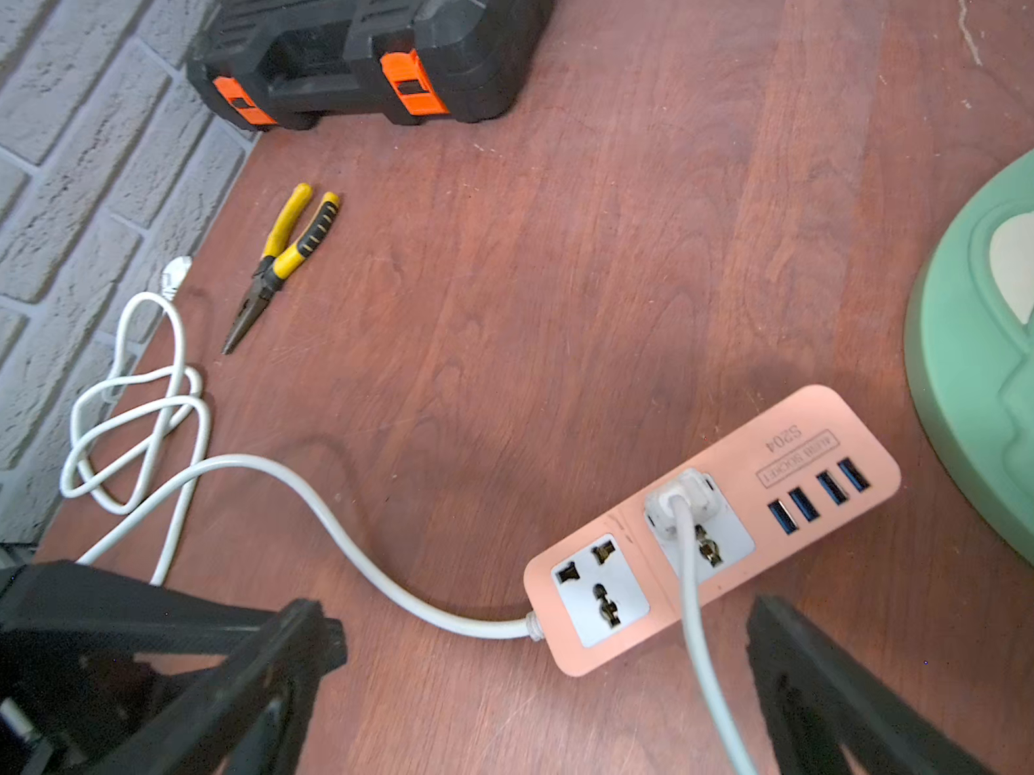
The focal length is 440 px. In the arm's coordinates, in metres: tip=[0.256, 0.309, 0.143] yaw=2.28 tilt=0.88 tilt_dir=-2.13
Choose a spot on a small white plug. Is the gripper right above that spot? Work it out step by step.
Small white plug: at (683, 489)
Where the gripper would land: (629, 593)
Offset right in the picture ≈ 0.027 m
Offset up in the picture ≈ 0.038 m
Picture right, in the arm's axes = (cos(yaw), sin(yaw)) = (cos(2.28), sin(2.28)) = (-0.651, 0.759)
Picture up, in the arm's axes = (-sin(yaw), cos(yaw)) = (-0.759, -0.651)
Move = offset right * picture right + offset up * picture up = 0.027 * (-0.651, 0.759) + 0.038 * (-0.759, -0.651) = (-0.046, -0.004) m
Target = tip + move = (0.256, 0.309) + (-0.046, -0.004) = (0.210, 0.305) m
Length of the move = sqrt((-0.046)^2 + (-0.004)^2) = 0.046 m
Lined up (within 0.02 m)? 0.046 >= 0.02, so no
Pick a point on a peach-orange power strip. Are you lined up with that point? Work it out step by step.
Peach-orange power strip: at (715, 526)
Where the gripper would land: (629, 593)
Offset right in the picture ≈ 0.037 m
Offset up in the picture ≈ 0.025 m
Picture right, in the arm's axes = (cos(yaw), sin(yaw)) = (cos(2.28), sin(2.28)) = (-0.651, 0.759)
Picture up, in the arm's axes = (-sin(yaw), cos(yaw)) = (-0.759, -0.651)
Move = offset right * picture right + offset up * picture up = 0.037 * (-0.651, 0.759) + 0.025 * (-0.759, -0.651) = (-0.043, 0.012) m
Target = tip + move = (0.256, 0.309) + (-0.043, 0.012) = (0.213, 0.321) m
Length of the move = sqrt((-0.043)^2 + 0.012^2) = 0.045 m
Lined up (within 0.02 m)? 0.045 >= 0.02, so no
